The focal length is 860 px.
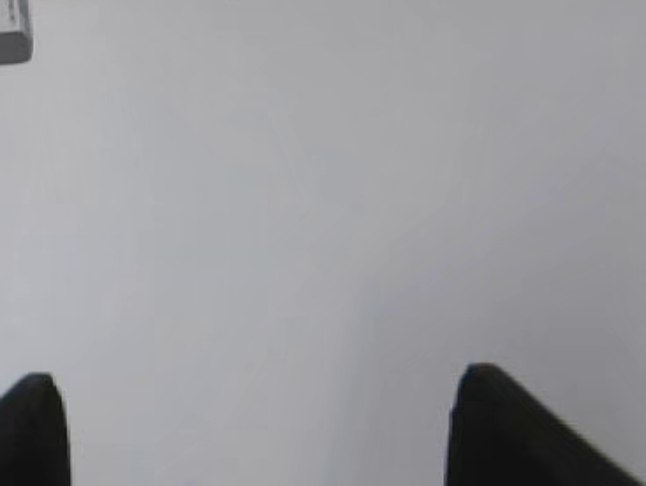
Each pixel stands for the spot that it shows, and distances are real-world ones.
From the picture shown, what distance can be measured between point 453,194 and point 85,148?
0.495 feet

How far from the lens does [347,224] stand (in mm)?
352

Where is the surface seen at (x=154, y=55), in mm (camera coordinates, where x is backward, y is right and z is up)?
(-352, -69, 77)

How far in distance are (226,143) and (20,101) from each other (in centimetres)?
8.5

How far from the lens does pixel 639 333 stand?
1.176 feet

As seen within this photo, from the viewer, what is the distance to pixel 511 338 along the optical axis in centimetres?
35.4

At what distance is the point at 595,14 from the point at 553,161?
6.4 cm

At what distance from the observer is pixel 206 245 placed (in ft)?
1.14

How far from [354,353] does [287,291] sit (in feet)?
0.12

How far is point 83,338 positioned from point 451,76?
7.24 inches

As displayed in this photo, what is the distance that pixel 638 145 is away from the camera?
36.5cm

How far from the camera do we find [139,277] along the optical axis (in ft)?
1.13

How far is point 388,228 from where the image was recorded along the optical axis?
0.35 metres

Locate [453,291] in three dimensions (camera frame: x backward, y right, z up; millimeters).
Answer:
(-353, 53, -20)

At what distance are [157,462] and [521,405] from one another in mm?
257

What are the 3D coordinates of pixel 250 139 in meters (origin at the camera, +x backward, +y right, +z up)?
(-0.352, -0.030, 0.042)

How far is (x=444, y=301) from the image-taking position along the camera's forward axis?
0.35 metres

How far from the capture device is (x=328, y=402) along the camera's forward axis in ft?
1.13
